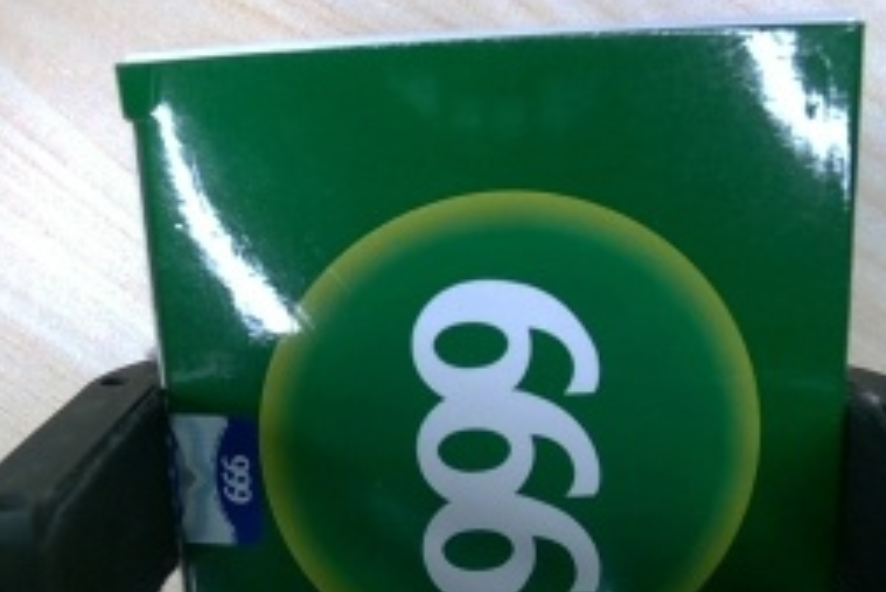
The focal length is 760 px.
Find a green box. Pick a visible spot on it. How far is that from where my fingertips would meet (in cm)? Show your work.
Where the fingertips would meet: pixel (482, 404), depth ≈ 11.2 cm
Green box: pixel (499, 236), depth ≈ 7.5 cm
Ahead = object depth - fingertip depth = 7.5 - 11.2 = -3.7 cm
Right of the fingertips ≈ -0.1 cm
Down from the fingertips ≈ -1.9 cm
Straight-line distance = √(ahead² + right² + down²) = √((-3.7)² + (-0.1)² + (-1.9)²) = 4.2 cm
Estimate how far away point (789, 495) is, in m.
0.08
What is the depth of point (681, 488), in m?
0.08
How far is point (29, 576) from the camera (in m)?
0.07
